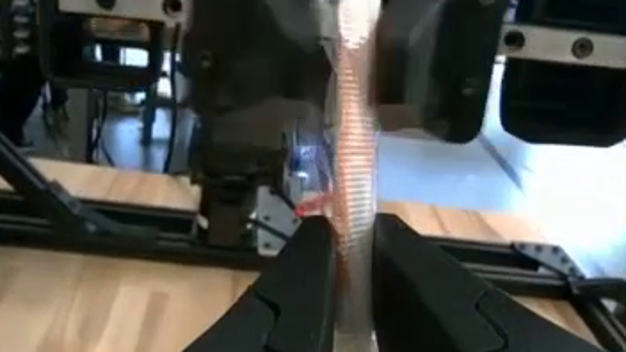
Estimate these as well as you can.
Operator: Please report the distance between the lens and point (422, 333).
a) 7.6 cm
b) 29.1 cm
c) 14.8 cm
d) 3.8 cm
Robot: a) 7.6 cm
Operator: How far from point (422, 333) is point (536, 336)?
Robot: 1.5 cm
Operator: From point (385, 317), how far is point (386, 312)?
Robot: 0.1 cm
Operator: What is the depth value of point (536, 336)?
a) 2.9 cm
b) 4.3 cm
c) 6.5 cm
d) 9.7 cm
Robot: c) 6.5 cm
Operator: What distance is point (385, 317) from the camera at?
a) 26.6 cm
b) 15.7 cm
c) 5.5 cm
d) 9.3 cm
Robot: d) 9.3 cm
